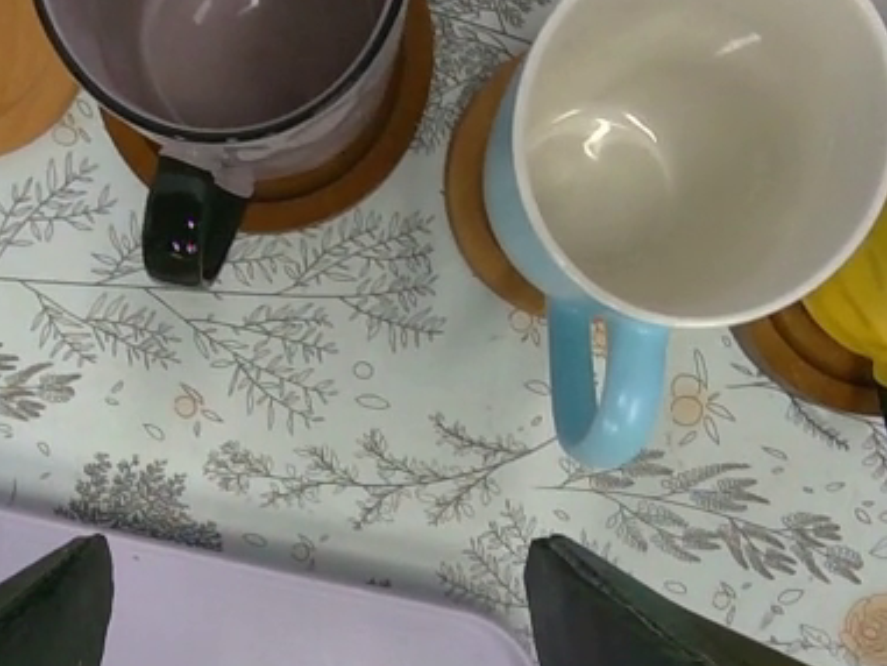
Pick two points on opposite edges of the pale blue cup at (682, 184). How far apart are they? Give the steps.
Physical size ~ 7.9 cm
Endpoints: (540, 30), (791, 303)
Size in pixels = sqrt((791 - 540)**2 + (303 - 30)**2) = 371 px
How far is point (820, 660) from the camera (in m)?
0.315
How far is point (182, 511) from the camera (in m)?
0.319
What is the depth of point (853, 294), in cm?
25.0
